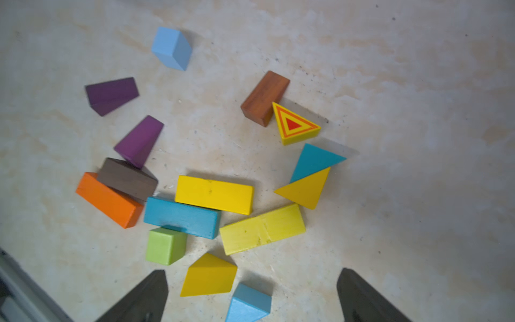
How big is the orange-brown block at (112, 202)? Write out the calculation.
True span ~ 9.0 cm
Opposite edges: (80, 180), (137, 219)
Span in pixels = sqrt((137 - 80)**2 + (219 - 180)**2) = 69 px
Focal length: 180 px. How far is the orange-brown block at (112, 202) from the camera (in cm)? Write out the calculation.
Distance from the camera = focal length * true span / span in pixels = 180 * 9.0 / 69 = 23.5 cm
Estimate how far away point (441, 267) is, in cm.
17.0
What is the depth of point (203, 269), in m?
0.178
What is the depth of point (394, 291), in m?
0.175
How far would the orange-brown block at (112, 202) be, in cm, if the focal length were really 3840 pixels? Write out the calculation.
Distance from the camera = focal length * true span / span in pixels = 3840 * 9.0 / 69 = 500.9 cm
